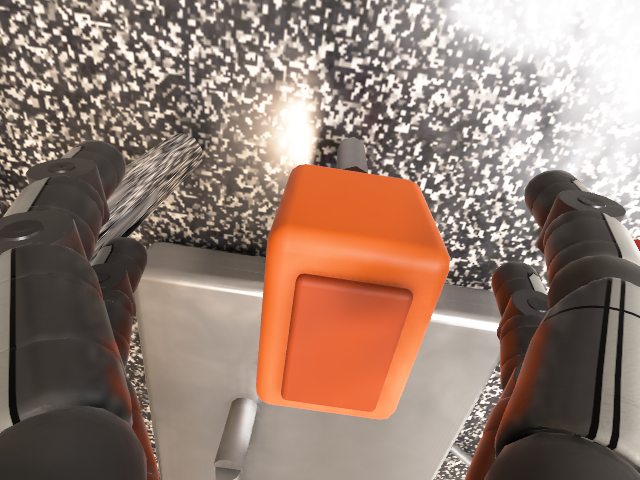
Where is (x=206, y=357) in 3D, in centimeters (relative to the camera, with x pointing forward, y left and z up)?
(34.2, 10.2, -10.6)

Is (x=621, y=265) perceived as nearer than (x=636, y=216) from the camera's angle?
Yes

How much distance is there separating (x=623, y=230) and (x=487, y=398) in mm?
394

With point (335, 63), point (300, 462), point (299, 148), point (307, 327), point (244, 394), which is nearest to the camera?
point (307, 327)

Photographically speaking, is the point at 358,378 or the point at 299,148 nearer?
the point at 358,378

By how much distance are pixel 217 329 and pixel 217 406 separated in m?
0.105

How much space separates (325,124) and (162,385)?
287mm

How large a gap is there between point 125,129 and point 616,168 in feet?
1.223

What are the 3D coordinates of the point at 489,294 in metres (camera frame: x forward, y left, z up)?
(0.333, -0.149, -0.048)

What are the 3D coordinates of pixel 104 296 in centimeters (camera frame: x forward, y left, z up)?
(11.3, 6.4, -1.7)

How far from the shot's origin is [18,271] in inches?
2.44

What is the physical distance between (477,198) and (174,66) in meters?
0.247

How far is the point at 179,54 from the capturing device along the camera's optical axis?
261 mm

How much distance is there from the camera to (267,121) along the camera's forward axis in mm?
281

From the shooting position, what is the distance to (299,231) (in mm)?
137

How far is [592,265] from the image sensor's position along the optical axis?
0.076 m

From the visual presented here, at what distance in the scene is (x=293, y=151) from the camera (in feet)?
0.957

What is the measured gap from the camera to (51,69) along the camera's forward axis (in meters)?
0.271

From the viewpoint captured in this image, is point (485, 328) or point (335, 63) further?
point (485, 328)

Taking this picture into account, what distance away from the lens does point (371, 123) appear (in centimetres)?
27.8

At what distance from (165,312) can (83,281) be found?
271 mm

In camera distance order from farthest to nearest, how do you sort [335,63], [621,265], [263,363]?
1. [335,63]
2. [263,363]
3. [621,265]

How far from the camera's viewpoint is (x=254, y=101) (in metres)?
0.274
